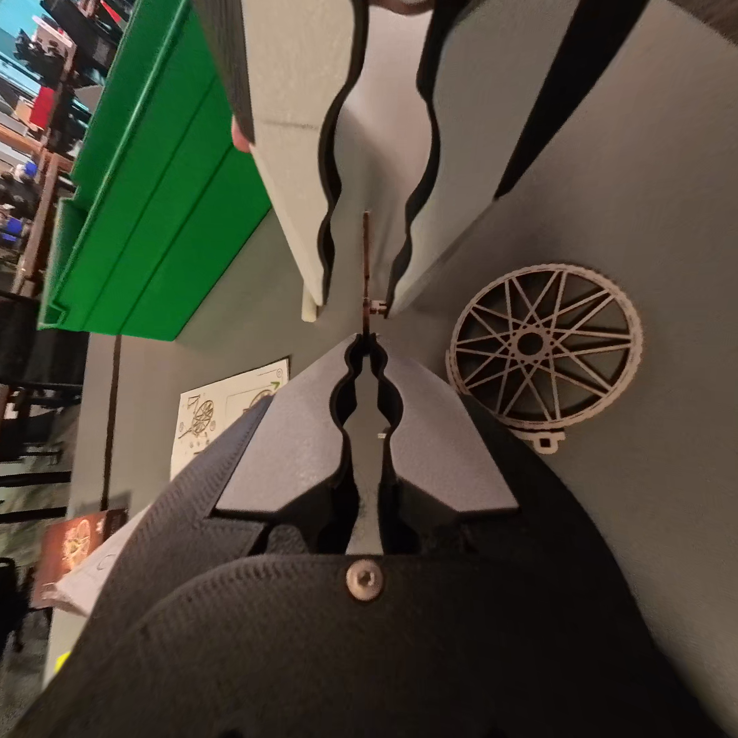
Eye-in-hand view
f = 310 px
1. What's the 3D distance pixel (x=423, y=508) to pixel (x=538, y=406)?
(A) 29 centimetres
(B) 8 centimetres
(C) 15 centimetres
(B)
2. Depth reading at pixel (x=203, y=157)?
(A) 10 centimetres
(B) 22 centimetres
(B)
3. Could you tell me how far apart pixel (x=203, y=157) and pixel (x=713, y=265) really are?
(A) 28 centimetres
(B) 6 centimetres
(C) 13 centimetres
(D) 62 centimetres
(A)
